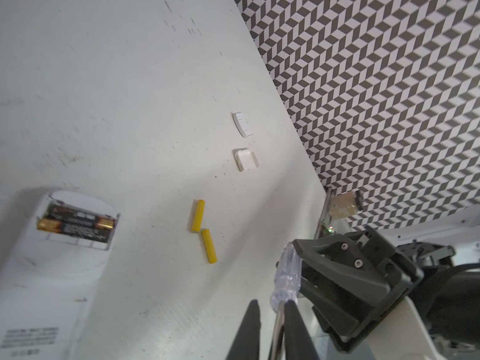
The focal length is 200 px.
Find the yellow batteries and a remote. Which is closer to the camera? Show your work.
Yellow batteries: pixel (198, 215), depth: about 27.5 cm
Remote: pixel (47, 262), depth: about 15.6 cm
Depths: 15.6 < 27.5
Closer: remote
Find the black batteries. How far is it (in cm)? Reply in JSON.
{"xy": [76, 226], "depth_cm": 17.4}
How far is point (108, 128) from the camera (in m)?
0.23
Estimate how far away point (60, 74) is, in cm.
20.4
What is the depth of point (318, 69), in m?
0.62
